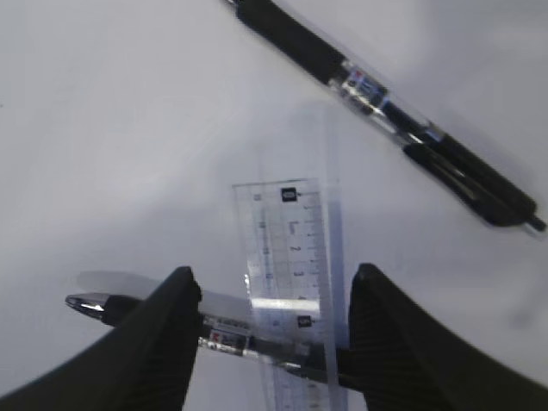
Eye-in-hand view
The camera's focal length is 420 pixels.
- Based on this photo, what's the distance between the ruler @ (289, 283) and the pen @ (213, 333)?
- about 38 mm
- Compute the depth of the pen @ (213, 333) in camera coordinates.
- about 167 mm
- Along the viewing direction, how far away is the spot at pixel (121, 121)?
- about 158 mm
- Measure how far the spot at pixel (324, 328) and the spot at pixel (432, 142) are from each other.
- about 79 mm
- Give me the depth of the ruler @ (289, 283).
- about 155 mm
